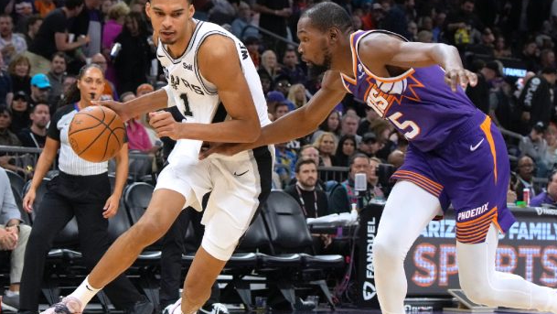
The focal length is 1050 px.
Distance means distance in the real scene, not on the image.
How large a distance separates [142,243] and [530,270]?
658cm

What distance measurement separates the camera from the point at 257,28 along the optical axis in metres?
16.7

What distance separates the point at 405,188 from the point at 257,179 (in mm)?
956

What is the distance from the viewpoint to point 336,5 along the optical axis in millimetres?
5322

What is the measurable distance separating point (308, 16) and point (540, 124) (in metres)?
11.6

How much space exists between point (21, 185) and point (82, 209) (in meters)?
1.87

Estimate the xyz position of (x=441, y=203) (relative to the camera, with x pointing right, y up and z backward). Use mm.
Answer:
(831, -238, -5368)

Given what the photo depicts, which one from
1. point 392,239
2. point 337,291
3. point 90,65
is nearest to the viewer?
point 392,239

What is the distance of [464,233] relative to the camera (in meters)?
5.29

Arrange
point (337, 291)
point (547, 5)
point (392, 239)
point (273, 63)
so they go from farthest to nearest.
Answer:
point (547, 5), point (273, 63), point (337, 291), point (392, 239)

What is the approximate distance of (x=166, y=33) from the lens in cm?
545

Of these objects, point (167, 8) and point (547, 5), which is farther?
point (547, 5)

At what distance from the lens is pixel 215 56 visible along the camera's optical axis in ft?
18.0

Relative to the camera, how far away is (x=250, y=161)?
5845 mm

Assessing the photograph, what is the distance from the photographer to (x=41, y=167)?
8.26 metres

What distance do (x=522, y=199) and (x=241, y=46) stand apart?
8.01 m

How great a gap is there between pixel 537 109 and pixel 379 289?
1296 cm

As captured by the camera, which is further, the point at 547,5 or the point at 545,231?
the point at 547,5

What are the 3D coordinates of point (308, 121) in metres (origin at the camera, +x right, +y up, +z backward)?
(0.17, 0.20, -5.84)

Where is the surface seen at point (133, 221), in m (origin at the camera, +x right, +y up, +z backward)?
(-1.36, -0.60, -9.91)

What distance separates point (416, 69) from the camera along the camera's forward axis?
17.3 ft

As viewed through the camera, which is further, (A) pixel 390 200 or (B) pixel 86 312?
(B) pixel 86 312

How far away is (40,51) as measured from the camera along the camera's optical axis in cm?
1345
